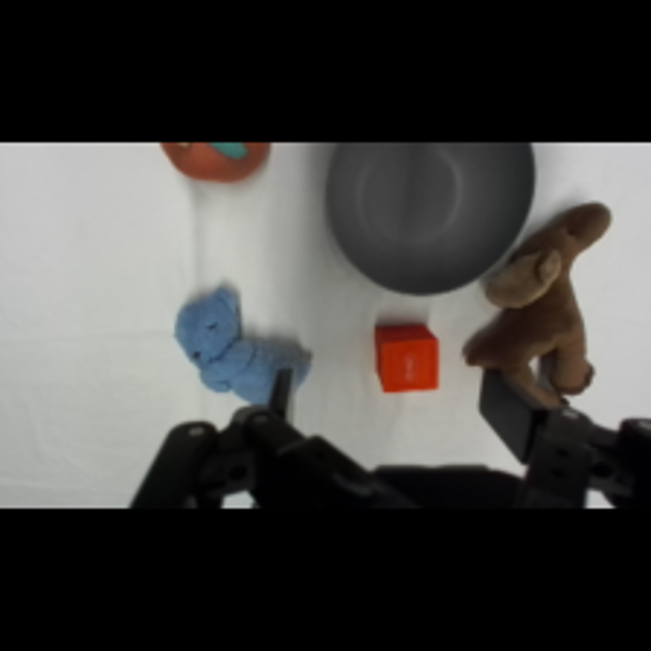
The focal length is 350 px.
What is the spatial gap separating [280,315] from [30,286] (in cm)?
27.9

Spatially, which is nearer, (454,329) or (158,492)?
(158,492)

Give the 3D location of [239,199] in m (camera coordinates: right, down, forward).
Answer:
(-0.089, -0.135, 0.361)

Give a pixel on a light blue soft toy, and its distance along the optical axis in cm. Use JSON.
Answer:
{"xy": [231, 344], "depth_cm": 37.1}

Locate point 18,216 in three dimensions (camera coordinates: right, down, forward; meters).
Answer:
(-0.324, -0.120, 0.370)

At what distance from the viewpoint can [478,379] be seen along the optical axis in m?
0.417

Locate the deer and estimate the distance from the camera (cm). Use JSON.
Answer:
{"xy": [542, 312], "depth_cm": 34.2}

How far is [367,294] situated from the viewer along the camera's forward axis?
15.31 inches

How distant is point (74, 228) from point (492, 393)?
1.402 feet

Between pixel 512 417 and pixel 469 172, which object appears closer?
pixel 512 417

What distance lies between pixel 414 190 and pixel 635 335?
303 mm

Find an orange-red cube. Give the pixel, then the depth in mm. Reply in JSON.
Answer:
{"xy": [405, 356], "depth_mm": 359}

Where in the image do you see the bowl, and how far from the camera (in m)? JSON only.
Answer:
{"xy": [428, 207], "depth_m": 0.359}

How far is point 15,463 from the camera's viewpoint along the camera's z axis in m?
0.461

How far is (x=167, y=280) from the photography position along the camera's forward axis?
387 mm

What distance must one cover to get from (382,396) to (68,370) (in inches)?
14.88

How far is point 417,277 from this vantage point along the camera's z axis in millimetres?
346

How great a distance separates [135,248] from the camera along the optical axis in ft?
1.238

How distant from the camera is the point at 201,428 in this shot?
0.337 feet

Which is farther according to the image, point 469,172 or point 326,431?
point 326,431

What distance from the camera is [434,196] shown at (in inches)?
14.00
